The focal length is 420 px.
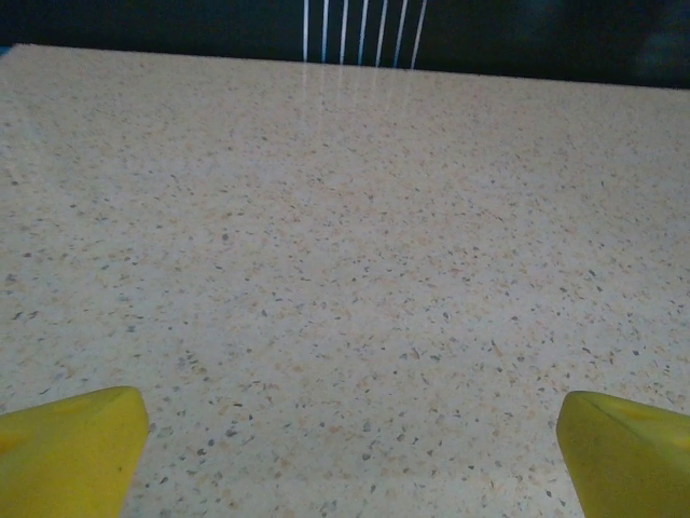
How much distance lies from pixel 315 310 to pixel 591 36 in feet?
1.393

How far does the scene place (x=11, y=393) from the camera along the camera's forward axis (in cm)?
16.6

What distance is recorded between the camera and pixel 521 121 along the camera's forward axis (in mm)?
363

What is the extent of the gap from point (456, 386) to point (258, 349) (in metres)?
0.090

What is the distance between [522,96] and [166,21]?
346 mm

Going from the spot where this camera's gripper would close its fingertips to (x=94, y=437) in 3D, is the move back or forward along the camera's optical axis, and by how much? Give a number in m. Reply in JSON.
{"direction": "back", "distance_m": 0.017}

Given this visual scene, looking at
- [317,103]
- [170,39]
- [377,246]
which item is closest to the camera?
[377,246]

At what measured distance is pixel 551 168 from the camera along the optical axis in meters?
0.315

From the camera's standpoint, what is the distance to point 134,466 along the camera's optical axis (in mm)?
90

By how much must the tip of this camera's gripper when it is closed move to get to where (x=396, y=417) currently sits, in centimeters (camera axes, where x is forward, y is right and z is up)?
(8.0, 2.0, -3.1)

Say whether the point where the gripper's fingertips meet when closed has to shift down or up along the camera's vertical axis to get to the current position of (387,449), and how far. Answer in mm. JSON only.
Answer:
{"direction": "down", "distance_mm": 41}

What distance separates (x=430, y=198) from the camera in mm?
277

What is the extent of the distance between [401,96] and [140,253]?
0.263 m

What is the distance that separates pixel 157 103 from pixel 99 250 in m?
0.163

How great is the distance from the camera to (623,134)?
364 mm

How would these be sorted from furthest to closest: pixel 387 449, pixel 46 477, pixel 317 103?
pixel 317 103
pixel 387 449
pixel 46 477

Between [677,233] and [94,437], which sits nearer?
[94,437]

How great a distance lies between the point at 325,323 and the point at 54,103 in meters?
0.287

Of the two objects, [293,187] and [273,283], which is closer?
[273,283]

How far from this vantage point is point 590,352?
0.204 metres

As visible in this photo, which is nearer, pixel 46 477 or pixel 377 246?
pixel 46 477

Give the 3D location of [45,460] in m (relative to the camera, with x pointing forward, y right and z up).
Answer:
(0.064, -0.046, -0.031)

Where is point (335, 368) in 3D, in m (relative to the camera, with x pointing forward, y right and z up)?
(0.186, -0.004, -0.049)

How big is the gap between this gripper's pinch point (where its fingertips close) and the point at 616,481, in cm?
5.1

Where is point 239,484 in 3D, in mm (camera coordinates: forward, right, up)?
(151, -38, -82)

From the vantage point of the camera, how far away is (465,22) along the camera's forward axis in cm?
40.6

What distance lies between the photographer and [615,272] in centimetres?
24.4
